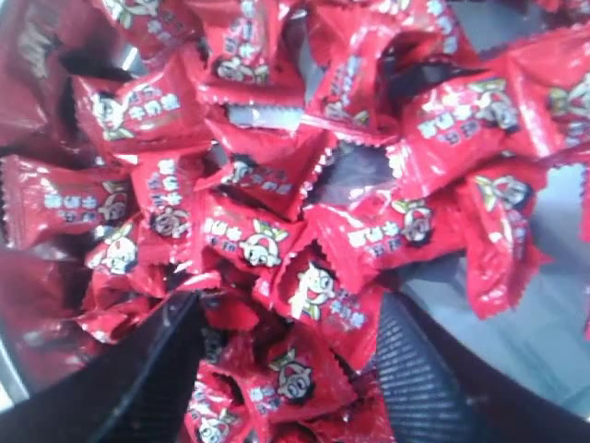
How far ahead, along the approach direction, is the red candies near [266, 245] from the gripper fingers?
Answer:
16 millimetres
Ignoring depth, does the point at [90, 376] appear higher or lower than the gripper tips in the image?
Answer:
lower
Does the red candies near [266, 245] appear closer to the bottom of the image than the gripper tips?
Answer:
no
